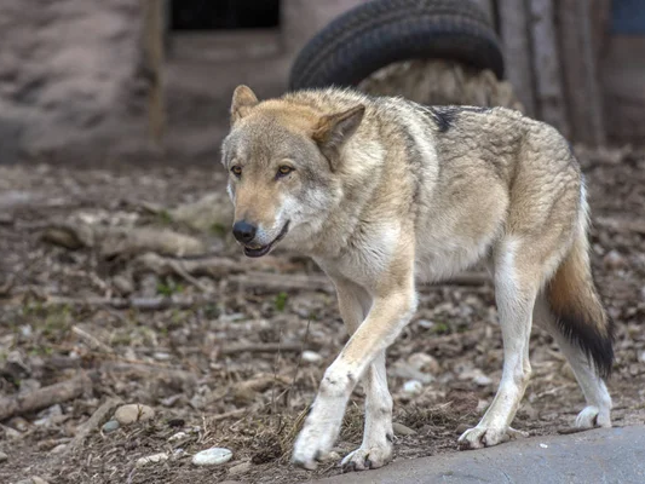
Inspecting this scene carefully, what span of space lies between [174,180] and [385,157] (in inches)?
427

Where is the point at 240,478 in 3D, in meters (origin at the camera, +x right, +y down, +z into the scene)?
(-0.34, 0.98, 8.47)

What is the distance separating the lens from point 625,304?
14.0 meters

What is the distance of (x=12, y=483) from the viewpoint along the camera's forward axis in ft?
30.4

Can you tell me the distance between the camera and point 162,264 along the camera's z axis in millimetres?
14933

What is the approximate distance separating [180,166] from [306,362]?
337 inches

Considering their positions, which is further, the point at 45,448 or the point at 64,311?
the point at 64,311

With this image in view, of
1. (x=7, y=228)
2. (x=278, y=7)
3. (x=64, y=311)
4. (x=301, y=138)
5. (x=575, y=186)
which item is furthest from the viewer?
(x=278, y=7)

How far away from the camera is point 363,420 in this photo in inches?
387

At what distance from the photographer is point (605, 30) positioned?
2293 centimetres

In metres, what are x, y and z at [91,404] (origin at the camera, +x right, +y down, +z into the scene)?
(-1.28, 0.90, 11.28)

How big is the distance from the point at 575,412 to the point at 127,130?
1118cm

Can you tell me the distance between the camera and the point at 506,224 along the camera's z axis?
957cm

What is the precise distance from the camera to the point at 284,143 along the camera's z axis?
327 inches

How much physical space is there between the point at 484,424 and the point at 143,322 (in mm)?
5197

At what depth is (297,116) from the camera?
8594mm

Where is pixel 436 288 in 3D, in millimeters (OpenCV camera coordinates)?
(820, 336, 14685)

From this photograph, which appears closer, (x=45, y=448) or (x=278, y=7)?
(x=45, y=448)

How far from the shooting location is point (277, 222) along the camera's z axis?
317 inches

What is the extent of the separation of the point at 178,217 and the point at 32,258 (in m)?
1.23

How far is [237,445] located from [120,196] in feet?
28.0

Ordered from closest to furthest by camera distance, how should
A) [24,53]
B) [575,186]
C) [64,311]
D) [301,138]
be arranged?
1. [301,138]
2. [575,186]
3. [64,311]
4. [24,53]

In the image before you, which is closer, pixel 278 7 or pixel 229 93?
pixel 229 93
